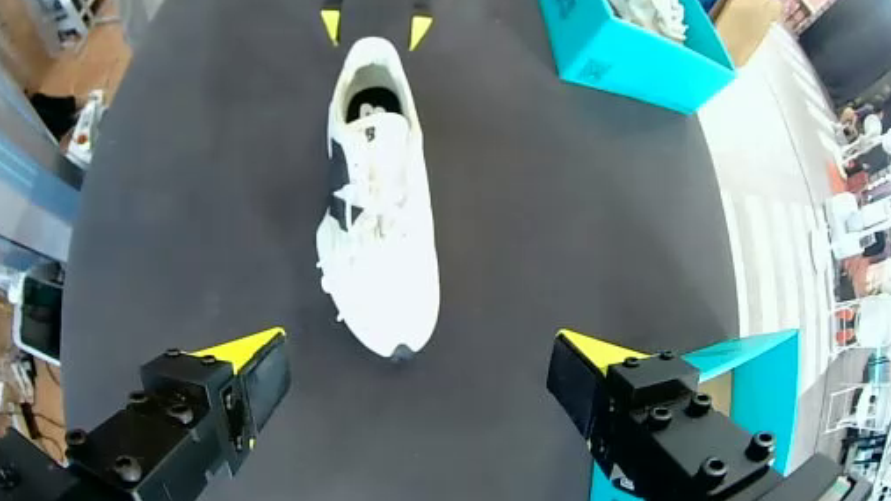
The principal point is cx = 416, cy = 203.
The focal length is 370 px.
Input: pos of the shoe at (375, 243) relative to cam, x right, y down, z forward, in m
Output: -0.038, 0.033, 0.296
